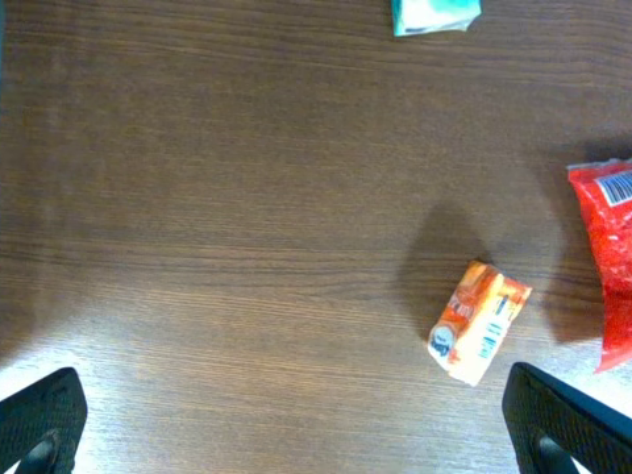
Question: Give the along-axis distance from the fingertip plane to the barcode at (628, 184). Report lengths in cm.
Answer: Depth-wise, along the approach, the barcode at (628, 184) lies in front of the fingers by 19.4 centimeters.

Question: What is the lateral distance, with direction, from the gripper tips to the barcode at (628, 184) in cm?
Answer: Taken left-right from the claw, the barcode at (628, 184) is located 21.7 centimeters to the right.

